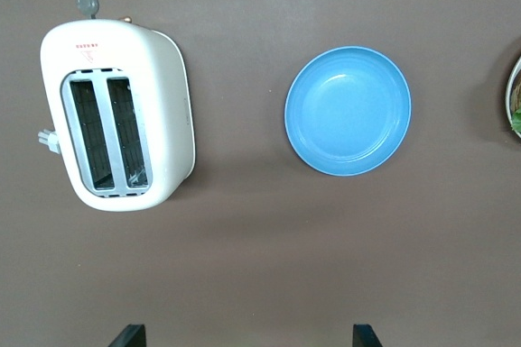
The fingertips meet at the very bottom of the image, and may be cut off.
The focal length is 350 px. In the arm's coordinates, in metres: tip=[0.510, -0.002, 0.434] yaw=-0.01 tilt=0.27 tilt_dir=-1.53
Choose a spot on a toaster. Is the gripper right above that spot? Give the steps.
Toaster: at (116, 78)
Going straight down, the gripper lands at: (262, 143)
Error right in the image: about -0.159 m
Error up in the image: about 0.108 m
Image right, in the arm's axes = (cos(yaw), sin(yaw)) = (cos(-0.01), sin(-0.01)) = (1.000, -0.010)
Image up, in the arm's axes = (-sin(yaw), cos(yaw)) = (0.010, 1.000)
Move = error right * image right + error up * image up = -0.159 * (1.000, -0.010) + 0.108 * (0.010, 1.000) = (-0.158, 0.110) m
Target = tip + move = (0.510, -0.002) + (-0.158, 0.110) = (0.352, 0.108) m
Distance to move = sqrt((-0.158)^2 + 0.110^2) = 0.193 m
Lined up (within 0.02 m)? 0.193 >= 0.02, so no
